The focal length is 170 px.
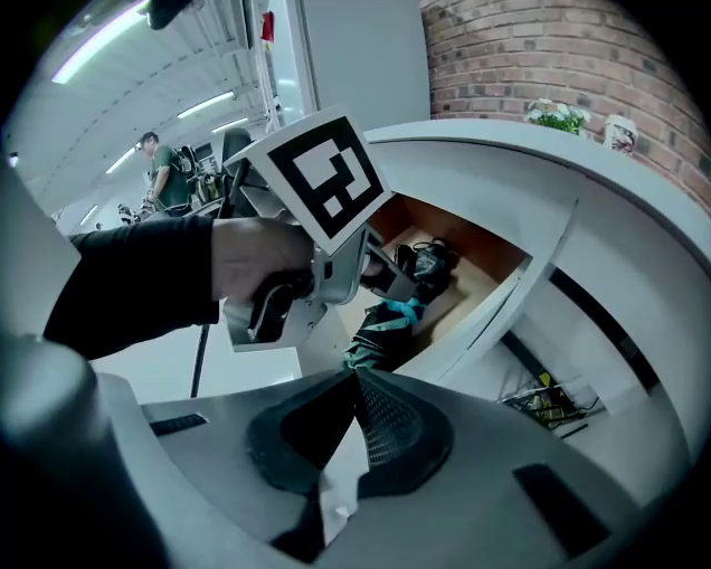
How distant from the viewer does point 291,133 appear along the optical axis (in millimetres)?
73

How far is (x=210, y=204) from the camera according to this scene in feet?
2.16

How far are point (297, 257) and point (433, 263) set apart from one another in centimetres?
19.4

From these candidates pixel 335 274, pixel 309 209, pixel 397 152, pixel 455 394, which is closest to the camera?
pixel 455 394

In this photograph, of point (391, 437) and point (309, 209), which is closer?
point (391, 437)

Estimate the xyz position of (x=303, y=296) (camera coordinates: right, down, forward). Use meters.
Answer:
(-0.039, 0.009, 0.124)

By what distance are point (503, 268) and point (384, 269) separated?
0.20 m

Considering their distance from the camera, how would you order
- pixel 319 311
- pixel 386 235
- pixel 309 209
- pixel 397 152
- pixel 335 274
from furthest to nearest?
pixel 386 235 > pixel 397 152 > pixel 319 311 > pixel 335 274 > pixel 309 209

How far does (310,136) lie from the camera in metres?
0.08

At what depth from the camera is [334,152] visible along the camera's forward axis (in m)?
0.09

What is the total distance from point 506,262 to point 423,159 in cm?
17.8

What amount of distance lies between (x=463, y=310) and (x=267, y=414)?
28.4 centimetres

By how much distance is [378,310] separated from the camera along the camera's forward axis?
0.783ft

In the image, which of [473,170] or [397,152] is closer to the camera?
[473,170]

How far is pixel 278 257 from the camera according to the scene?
0.390 ft

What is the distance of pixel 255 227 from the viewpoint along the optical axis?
11.2 centimetres

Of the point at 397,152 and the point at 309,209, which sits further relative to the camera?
the point at 397,152

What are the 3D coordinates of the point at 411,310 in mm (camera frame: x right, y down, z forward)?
(78, 36, 226)

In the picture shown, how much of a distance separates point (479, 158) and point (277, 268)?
19.4cm

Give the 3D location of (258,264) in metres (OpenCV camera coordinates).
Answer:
(-0.072, -0.015, 0.115)

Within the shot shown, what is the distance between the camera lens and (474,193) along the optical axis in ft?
0.43

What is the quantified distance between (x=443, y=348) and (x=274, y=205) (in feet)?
0.69

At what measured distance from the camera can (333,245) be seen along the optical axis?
0.348 feet
